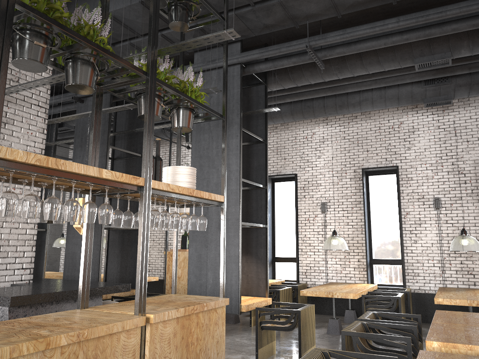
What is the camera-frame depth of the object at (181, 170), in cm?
409.1
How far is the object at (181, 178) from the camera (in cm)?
407.8
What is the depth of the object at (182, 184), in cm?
406.8
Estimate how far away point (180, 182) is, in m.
4.053
